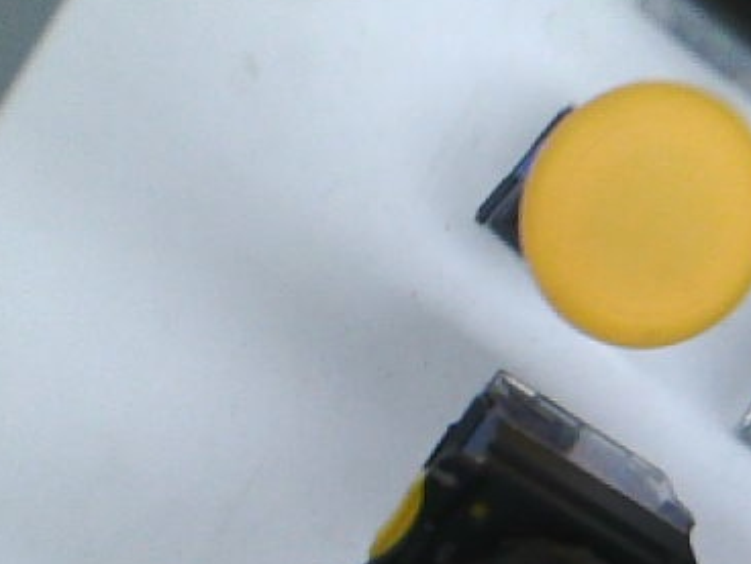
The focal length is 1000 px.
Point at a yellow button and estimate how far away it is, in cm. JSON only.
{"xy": [645, 219], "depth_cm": 14.5}
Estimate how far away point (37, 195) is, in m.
0.207
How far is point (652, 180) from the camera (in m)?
0.144
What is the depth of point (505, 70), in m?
0.211
